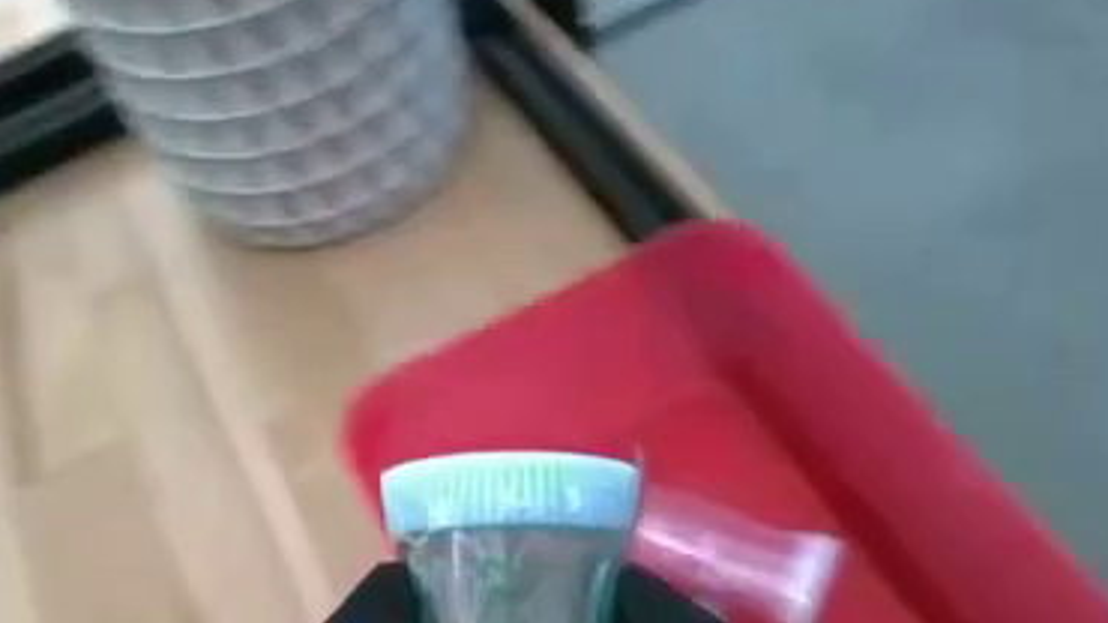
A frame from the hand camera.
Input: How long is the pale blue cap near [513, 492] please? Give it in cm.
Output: 2.6
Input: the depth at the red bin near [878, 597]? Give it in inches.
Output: 10.0
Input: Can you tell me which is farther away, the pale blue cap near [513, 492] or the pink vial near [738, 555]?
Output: pink vial
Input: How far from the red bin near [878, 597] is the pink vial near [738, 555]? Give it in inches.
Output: 1.6
